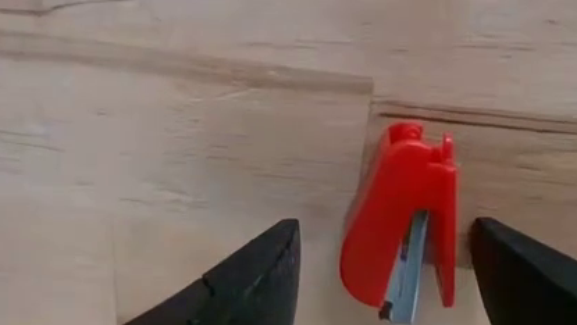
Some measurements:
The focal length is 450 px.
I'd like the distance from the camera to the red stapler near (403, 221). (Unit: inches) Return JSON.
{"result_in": 3.8}

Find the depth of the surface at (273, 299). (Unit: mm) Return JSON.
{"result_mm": 82}

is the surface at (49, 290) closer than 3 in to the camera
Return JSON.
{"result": false}

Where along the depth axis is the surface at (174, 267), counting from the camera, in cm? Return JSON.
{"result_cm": 12.8}

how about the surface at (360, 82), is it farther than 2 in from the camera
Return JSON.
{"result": true}

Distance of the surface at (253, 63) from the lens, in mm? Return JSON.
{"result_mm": 105}

